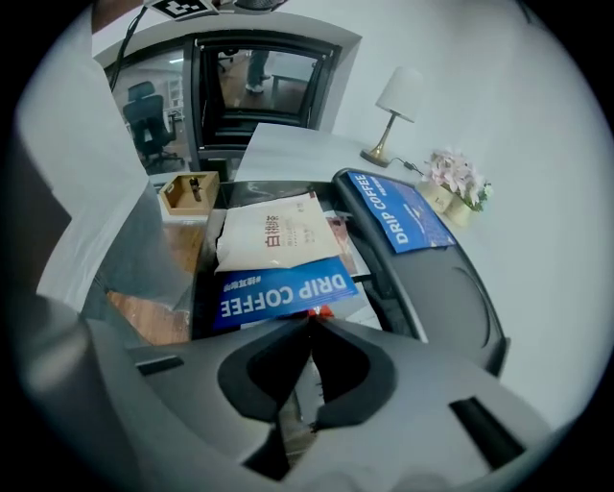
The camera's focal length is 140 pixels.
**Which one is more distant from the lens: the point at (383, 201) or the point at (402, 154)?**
the point at (402, 154)

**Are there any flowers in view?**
Yes, there are pale pink flowers on the right.

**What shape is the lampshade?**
It is roughly a cylinder that narrows slightly toward the top.

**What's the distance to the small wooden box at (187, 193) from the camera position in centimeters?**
around 101.4 cm

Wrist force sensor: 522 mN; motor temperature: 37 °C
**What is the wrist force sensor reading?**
The wrist force sensor reads 522 mN.

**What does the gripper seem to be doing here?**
It seems to be sorting or picking up packets from an open dark container.

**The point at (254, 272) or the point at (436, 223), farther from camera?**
the point at (436, 223)

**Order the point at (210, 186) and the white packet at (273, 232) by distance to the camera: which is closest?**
the white packet at (273, 232)

